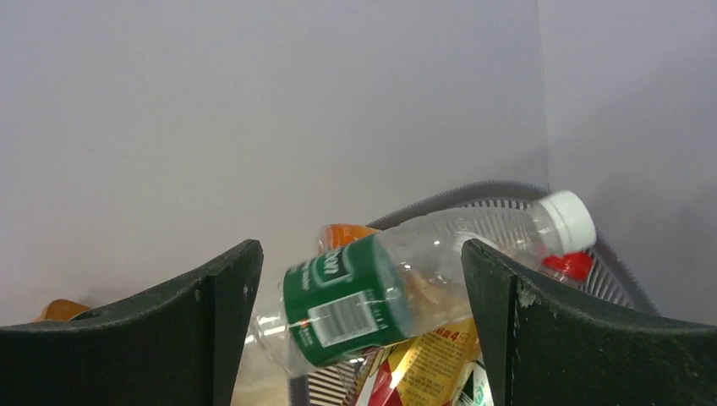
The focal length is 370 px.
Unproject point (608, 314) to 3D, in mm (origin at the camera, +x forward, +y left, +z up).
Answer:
(74, -50, -22)

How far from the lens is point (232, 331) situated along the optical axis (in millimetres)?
117

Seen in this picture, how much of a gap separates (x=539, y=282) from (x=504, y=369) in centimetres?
3.0

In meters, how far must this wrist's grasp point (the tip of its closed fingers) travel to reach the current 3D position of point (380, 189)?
0.352

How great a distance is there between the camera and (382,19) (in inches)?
13.39

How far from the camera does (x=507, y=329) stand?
0.340 ft

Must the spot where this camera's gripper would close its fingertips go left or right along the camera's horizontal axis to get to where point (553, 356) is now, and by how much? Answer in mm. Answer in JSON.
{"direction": "right", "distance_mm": 43}

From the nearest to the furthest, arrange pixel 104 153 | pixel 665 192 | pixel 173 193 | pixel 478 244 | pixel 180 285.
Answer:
pixel 180 285, pixel 478 244, pixel 665 192, pixel 104 153, pixel 173 193

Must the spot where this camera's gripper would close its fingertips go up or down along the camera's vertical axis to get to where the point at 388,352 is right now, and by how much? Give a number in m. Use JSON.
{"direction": "down", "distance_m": 0.078}

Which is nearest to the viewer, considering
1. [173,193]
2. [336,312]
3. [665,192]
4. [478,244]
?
[478,244]

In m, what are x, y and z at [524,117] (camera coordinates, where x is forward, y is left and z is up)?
(0.470, -0.206, 0.116)

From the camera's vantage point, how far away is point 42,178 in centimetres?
36.8

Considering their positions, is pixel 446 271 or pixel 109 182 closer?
pixel 446 271

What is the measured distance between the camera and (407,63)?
1.229 feet

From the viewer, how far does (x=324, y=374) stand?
29.3 cm

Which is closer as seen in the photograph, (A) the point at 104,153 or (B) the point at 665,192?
(B) the point at 665,192

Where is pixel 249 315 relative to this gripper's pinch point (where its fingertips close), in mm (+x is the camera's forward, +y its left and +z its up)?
(-17, 41, -24)

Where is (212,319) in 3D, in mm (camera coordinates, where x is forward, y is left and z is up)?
(101, 42, -31)

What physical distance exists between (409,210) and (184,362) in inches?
9.94

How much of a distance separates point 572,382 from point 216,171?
0.408 meters

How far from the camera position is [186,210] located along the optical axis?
0.441 meters

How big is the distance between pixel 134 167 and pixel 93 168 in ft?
0.125

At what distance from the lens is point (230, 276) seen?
0.114 metres

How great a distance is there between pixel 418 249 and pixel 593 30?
280 mm

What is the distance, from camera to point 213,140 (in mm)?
386

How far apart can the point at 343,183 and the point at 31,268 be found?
0.401 meters
